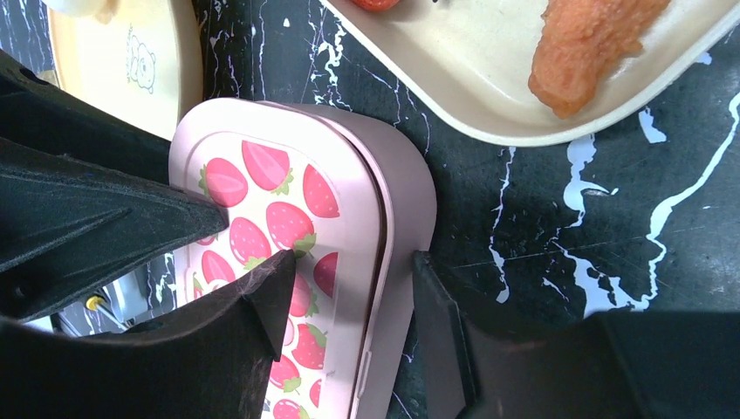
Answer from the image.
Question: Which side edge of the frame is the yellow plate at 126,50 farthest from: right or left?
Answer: right

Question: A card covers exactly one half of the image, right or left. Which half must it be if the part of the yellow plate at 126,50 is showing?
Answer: right

